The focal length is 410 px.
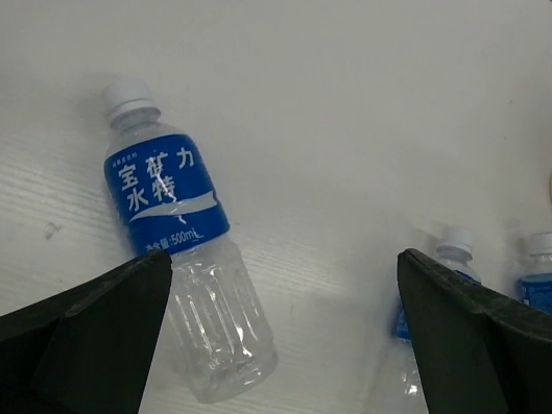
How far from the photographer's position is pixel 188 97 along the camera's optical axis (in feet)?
1.05

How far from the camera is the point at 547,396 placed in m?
0.06

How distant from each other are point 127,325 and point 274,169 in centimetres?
23.8

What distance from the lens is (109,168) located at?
0.844 ft

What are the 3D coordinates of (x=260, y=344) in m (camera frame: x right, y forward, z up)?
(-0.012, 0.313, -0.106)

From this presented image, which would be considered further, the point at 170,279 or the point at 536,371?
the point at 170,279

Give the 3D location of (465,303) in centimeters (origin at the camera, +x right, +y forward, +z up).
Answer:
(4.3, 9.0, -2.2)

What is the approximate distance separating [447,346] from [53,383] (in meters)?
0.09

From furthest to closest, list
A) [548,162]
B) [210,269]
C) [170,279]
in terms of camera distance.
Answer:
[548,162] → [210,269] → [170,279]

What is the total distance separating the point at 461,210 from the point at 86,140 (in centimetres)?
36.0

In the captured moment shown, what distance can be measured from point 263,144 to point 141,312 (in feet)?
0.76

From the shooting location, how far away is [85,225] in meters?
0.28

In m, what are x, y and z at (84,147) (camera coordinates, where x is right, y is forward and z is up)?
(-0.130, 0.284, 0.040)

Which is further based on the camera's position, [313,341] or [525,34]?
[525,34]

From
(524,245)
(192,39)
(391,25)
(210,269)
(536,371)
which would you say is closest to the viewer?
(536,371)

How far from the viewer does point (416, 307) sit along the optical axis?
12.6 centimetres

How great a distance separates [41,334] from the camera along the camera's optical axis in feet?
0.26

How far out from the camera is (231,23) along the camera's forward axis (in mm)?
345

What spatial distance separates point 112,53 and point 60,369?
27.1 centimetres

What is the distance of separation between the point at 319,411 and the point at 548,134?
0.46 metres

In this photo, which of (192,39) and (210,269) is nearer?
(210,269)

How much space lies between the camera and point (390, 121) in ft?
1.32

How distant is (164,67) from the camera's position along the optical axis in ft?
1.04
